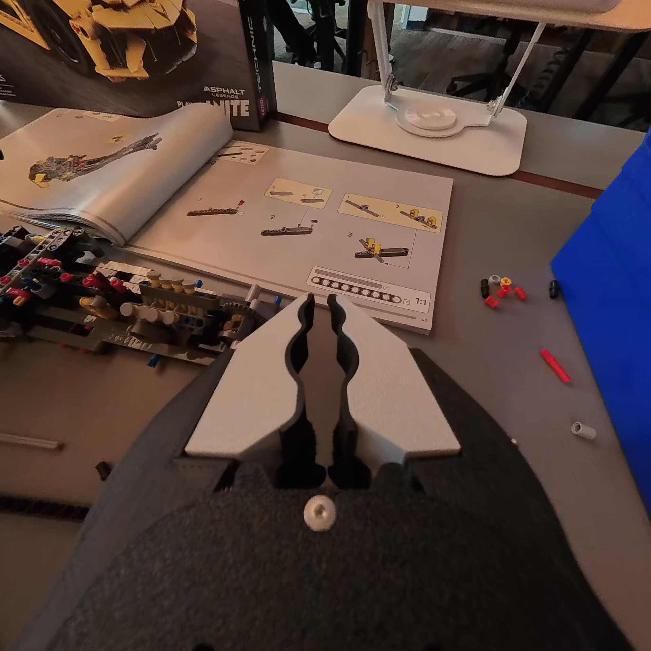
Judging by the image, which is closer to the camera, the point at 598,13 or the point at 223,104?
the point at 598,13

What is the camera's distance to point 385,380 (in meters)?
0.083

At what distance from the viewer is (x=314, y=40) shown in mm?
2057

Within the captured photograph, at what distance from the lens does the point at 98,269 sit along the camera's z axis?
0.698ft

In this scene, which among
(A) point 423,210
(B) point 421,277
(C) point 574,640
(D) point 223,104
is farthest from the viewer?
(D) point 223,104

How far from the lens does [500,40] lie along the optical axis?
2.429m

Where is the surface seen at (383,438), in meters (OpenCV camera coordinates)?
(0.014, 0.027, 0.066)

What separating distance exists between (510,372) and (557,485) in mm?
65

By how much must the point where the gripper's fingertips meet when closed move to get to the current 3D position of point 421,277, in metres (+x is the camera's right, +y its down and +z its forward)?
(0.078, -0.023, 0.068)

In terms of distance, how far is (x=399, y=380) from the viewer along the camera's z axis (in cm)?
8.3

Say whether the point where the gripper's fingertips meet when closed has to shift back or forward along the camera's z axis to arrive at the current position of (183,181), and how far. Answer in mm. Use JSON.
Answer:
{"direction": "forward", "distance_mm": 121}

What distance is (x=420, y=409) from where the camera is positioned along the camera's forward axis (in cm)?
7.4

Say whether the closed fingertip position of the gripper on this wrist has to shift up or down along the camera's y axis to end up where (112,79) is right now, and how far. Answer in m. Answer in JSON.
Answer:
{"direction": "up", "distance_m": 0.277}

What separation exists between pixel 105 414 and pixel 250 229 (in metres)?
0.176

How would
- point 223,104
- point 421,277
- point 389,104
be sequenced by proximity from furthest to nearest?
point 389,104, point 223,104, point 421,277

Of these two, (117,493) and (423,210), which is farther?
(423,210)

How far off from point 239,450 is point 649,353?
0.209 metres

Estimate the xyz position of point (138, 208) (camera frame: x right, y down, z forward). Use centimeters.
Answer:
(-16.1, -10.1, 23.6)

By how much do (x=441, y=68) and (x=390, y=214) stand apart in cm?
282.5

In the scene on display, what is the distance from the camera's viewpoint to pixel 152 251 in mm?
232

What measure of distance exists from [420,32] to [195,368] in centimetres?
383.3

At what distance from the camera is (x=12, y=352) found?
7.38 inches

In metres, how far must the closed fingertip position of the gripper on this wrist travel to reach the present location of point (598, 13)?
0.270

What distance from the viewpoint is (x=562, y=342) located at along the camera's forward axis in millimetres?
193

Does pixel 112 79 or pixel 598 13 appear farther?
pixel 112 79

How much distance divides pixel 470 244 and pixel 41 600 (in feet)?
1.136

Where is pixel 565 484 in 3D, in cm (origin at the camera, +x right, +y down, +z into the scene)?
(13.1, 8.7, 14.9)
